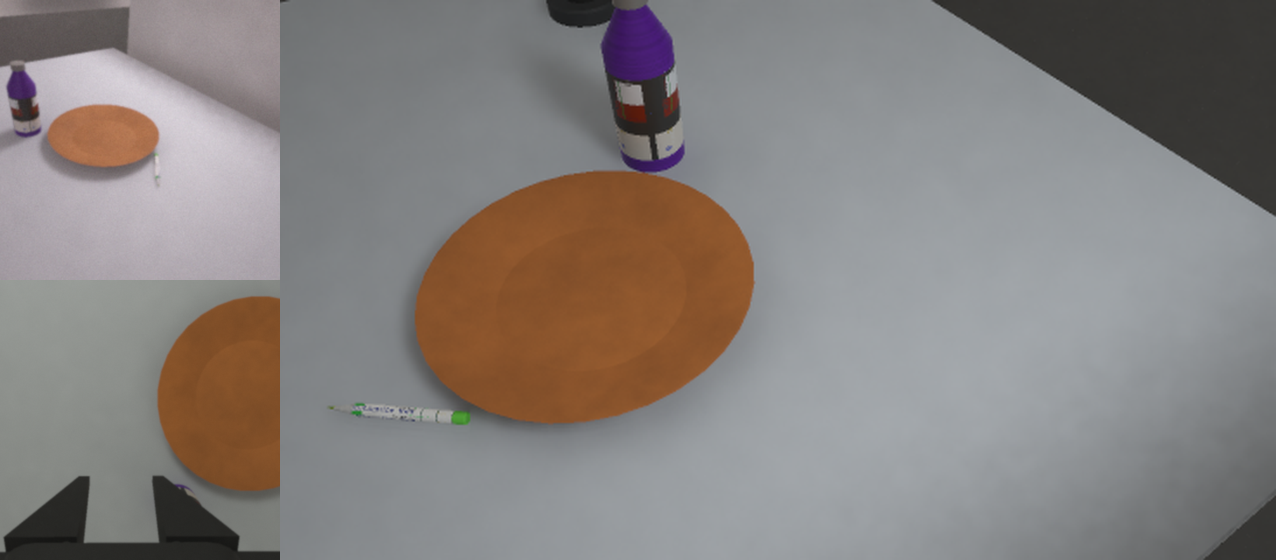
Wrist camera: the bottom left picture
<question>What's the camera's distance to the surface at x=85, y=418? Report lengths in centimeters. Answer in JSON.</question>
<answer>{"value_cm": 54.8}</answer>
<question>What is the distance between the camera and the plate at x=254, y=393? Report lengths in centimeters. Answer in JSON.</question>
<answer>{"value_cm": 55.5}</answer>
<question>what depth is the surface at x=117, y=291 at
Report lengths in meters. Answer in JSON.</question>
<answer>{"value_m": 0.525}</answer>
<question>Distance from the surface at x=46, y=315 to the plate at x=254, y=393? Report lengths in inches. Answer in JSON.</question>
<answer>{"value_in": 12.3}</answer>
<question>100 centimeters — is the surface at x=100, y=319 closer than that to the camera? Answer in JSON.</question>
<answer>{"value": true}</answer>
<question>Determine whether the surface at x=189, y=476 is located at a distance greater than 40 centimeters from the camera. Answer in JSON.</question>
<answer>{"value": true}</answer>
